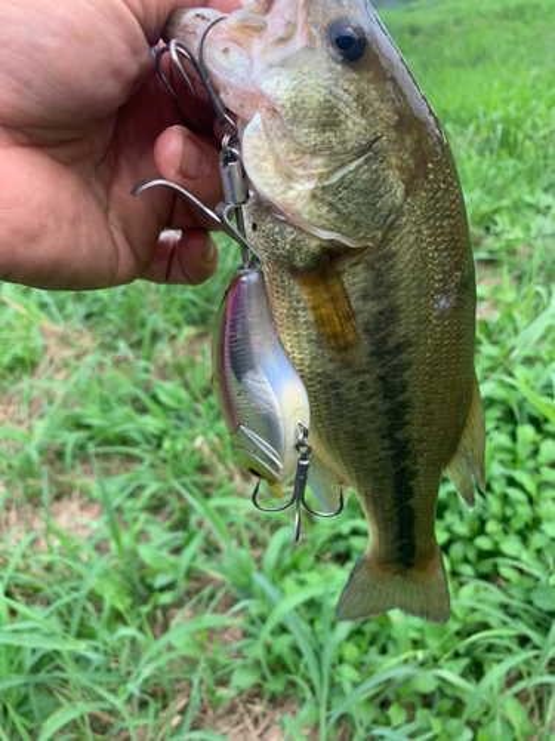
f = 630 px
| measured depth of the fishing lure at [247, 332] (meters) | 0.192 |
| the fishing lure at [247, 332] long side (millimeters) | 155 |
